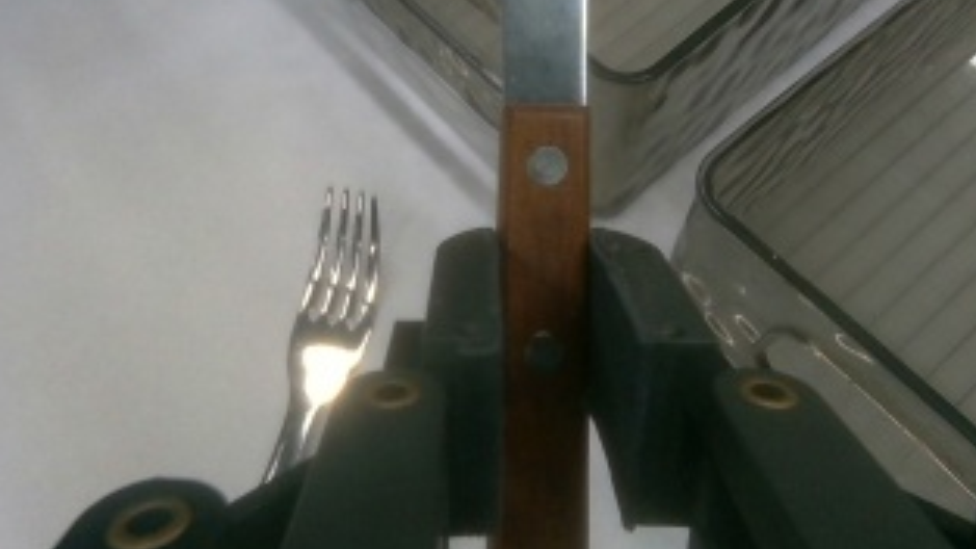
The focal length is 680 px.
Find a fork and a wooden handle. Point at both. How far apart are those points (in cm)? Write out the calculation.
Fork: at (338, 301), depth ≈ 22.0 cm
Wooden handle: at (541, 541), depth ≈ 8.5 cm
Offset in the image plane ≈ 5.7 cm
Depth offset = 22.0 - 8.5 = 13.5 cm
Straight-line distance = √(offset in the image plane² + depth offset²) = √(5.7² + 13.5²) = 14.7 cm
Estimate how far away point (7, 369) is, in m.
0.22
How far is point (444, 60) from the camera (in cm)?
23.1
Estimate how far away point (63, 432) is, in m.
0.21
